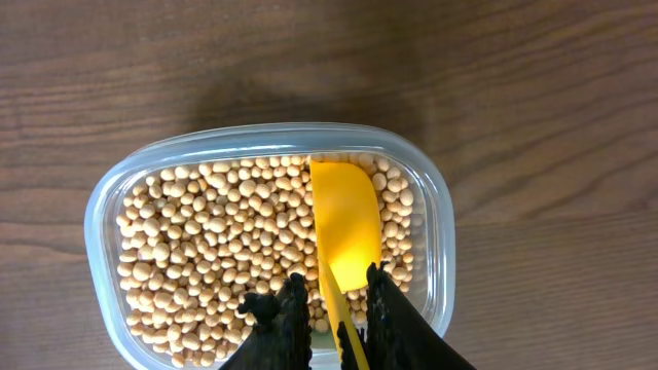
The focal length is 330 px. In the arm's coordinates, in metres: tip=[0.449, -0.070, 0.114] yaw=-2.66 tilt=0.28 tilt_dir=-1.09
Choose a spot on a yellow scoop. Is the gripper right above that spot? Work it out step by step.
Yellow scoop: pixel (344, 231)
Going straight down, the gripper lands at: (326, 245)
Offset right in the picture: about 0.007 m
Offset up in the picture: about 0.005 m
Picture right, in the arm's axes = (cos(yaw), sin(yaw)) = (cos(-2.66), sin(-2.66)) = (-0.886, -0.463)
Picture up, in the arm's axes = (-sin(yaw), cos(yaw)) = (0.463, -0.886)
Move = offset right * picture right + offset up * picture up = 0.007 * (-0.886, -0.463) + 0.005 * (0.463, -0.886) = (-0.004, -0.008) m
New position = tip + move = (0.449, -0.070) + (-0.004, -0.008) = (0.445, -0.078) m
Length of the move = sqrt((-0.004)^2 + (-0.008)^2) = 0.009 m
Lined up (within 0.02 m)? 0.009 < 0.02, so yes
